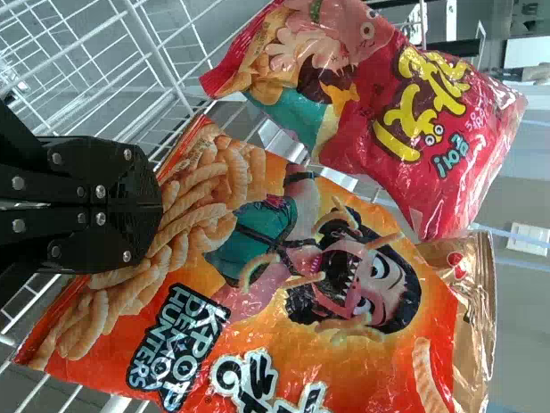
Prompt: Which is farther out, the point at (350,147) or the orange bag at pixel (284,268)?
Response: The point at (350,147), I'd say.

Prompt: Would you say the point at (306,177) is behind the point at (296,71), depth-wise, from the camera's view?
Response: no

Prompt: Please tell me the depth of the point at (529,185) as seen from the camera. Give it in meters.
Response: Depth: 1.442 meters.

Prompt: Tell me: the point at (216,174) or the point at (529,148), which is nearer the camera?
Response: Pretty sure it's the point at (216,174).

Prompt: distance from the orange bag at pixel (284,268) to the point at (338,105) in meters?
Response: Just about 0.128 meters.

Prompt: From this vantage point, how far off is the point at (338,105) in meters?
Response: About 0.241 meters from the camera.

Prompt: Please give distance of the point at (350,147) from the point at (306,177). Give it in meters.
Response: It's about 0.058 meters.

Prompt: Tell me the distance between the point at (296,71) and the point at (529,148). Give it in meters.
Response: My estimate is 1.548 meters.

